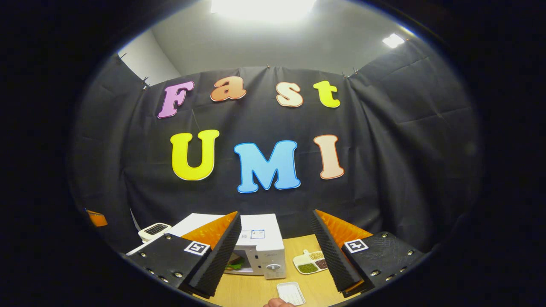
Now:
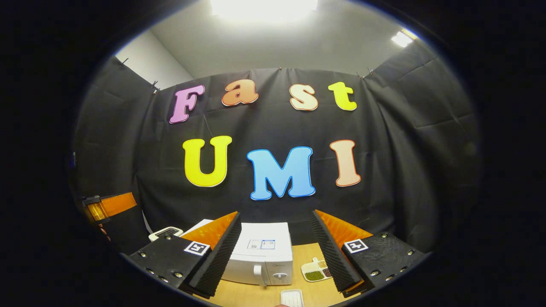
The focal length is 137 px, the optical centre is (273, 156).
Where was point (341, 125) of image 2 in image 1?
[325, 121]
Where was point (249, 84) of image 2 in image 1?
[238, 81]
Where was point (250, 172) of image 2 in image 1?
[237, 165]
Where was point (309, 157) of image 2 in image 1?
[294, 150]
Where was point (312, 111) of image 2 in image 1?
[297, 107]
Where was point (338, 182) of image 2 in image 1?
[322, 175]
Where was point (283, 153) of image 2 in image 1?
[269, 146]
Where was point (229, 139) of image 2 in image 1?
[217, 133]
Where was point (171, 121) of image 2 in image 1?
[159, 116]
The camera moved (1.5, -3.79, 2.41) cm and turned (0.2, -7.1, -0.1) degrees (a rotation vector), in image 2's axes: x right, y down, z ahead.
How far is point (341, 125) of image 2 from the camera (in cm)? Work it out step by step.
Match in image 1: (325, 121)
Lens distortion: too large to triangulate
Estimated depth ≈ 73.8 cm
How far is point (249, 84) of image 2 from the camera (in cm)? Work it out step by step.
Match in image 1: (238, 81)
Lens distortion: too large to triangulate
Estimated depth ≈ 74.6 cm
